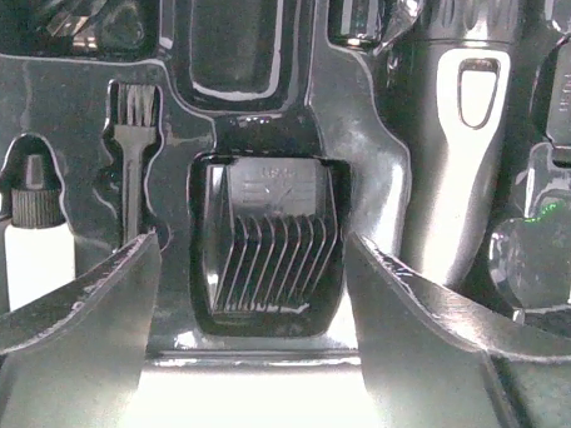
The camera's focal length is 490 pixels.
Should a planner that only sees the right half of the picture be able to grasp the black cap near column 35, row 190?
no
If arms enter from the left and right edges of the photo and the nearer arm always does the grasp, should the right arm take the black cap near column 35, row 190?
no
